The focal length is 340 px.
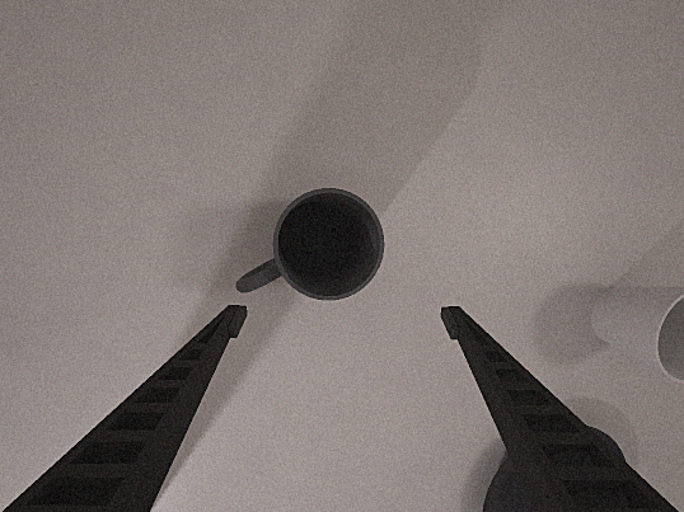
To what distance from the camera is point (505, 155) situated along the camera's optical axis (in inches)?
13.51

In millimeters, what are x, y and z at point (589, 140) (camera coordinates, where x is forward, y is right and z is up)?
(358, 254, 117)

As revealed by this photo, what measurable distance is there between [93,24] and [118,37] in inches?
0.73

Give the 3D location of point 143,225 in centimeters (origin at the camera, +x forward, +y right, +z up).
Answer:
(29.1, -16.7, 2.4)

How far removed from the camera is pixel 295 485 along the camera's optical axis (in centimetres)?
33.4

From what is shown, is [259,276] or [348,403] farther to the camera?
[348,403]

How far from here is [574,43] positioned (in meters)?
0.34

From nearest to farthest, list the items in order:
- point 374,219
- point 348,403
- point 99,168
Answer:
1. point 374,219
2. point 99,168
3. point 348,403

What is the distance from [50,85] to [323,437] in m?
0.38

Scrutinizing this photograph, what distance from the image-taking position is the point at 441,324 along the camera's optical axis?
0.35 meters

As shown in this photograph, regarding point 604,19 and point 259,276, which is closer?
point 259,276

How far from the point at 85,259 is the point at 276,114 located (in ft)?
0.66

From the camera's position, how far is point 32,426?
0.29 m

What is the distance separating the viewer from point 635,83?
361 millimetres

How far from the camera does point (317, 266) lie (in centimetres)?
31.6

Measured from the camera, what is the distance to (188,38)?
28.6 centimetres

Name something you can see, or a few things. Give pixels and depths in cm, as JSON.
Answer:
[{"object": "mug", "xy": [323, 247], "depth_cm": 31.5}, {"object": "cup", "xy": [683, 330], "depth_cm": 34.8}]

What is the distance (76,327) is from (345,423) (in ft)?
0.84
